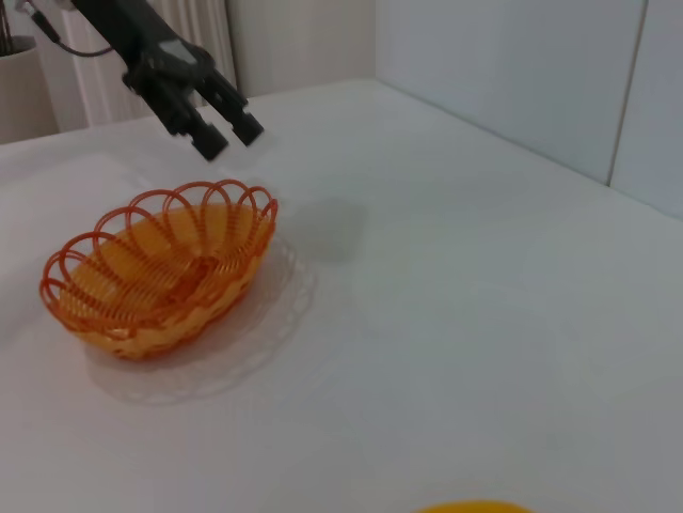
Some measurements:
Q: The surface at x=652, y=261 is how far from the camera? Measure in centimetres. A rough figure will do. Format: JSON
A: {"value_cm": 45}
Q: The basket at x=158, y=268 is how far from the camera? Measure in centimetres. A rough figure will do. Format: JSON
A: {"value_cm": 45}
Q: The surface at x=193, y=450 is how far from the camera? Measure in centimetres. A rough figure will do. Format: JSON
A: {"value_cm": 32}
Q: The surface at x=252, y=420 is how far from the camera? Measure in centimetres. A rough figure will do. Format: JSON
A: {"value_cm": 33}
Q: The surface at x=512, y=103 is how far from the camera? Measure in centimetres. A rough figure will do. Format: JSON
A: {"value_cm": 62}
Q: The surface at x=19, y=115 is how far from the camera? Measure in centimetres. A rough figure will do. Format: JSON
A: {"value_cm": 168}
